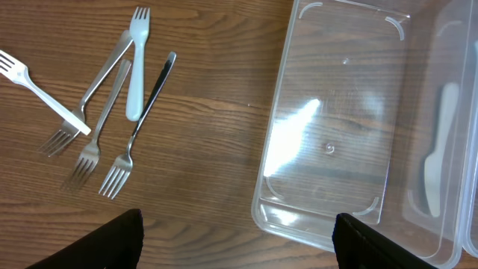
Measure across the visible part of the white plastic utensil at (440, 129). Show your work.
Real size ≈ 16.9 cm
Edges: (429, 207), (448, 83)
Size in pixels = √((448 − 429)² + (207 − 83)²) = 125 px
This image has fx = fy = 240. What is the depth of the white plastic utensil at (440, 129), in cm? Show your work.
Distance from the camera = focal length × real size / size in pixels = 240 × 16.9 / 125 = 32.4 cm
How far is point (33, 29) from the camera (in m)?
0.327
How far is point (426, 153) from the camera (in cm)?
31.4
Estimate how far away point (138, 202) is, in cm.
30.3
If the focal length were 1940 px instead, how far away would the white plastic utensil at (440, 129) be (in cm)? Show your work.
Distance from the camera = focal length × real size / size in pixels = 1940 × 16.9 / 125 = 262.3 cm
